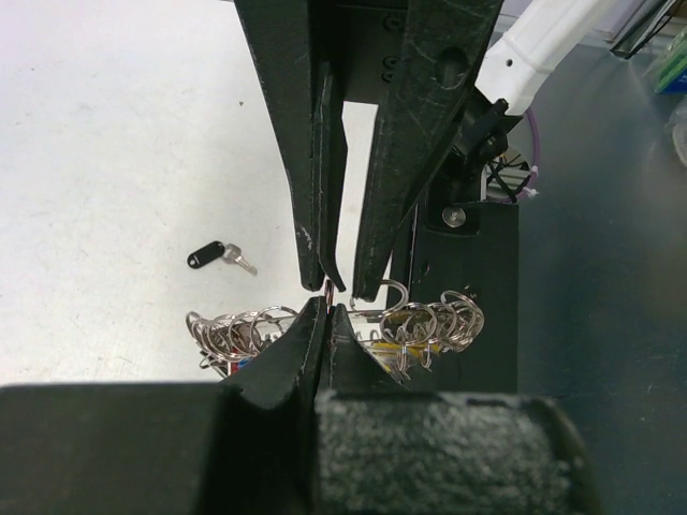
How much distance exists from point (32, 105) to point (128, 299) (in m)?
0.333

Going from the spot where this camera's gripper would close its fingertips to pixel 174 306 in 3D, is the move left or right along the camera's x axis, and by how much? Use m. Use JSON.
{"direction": "left", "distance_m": 0.194}

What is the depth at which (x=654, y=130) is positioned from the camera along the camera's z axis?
0.612 metres

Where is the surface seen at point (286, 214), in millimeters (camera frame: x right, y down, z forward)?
(-71, -62, 547)

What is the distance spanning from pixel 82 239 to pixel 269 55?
521 millimetres

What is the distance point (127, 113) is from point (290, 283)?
0.344 meters

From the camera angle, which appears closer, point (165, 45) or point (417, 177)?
point (417, 177)

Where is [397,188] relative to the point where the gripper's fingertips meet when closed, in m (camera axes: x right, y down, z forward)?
(0.021, -0.038, -0.029)

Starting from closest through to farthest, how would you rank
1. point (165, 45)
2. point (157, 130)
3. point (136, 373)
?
1. point (136, 373)
2. point (157, 130)
3. point (165, 45)

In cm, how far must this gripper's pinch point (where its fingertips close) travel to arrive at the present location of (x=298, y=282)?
37.1

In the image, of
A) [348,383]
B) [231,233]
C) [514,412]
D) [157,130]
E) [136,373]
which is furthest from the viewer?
[157,130]

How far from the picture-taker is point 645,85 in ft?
2.093

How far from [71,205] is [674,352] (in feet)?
2.544

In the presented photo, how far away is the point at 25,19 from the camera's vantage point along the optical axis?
0.639 meters

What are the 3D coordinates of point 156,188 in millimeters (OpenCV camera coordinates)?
(-243, -97, 552)

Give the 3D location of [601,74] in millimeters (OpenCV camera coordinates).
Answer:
(401, -289, 643)

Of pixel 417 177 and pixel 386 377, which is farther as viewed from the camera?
pixel 417 177

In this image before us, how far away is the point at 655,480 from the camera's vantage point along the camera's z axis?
45.7 centimetres

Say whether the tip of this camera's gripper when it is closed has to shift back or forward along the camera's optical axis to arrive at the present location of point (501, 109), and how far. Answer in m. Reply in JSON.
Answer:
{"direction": "forward", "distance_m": 0.277}

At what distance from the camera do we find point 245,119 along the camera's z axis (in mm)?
592

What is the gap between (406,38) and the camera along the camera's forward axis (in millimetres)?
96

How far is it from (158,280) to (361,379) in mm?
487

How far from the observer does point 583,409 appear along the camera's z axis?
0.479 metres

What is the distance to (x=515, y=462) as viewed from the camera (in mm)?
30

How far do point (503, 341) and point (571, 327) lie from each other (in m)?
0.089

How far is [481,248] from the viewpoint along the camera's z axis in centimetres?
53.8
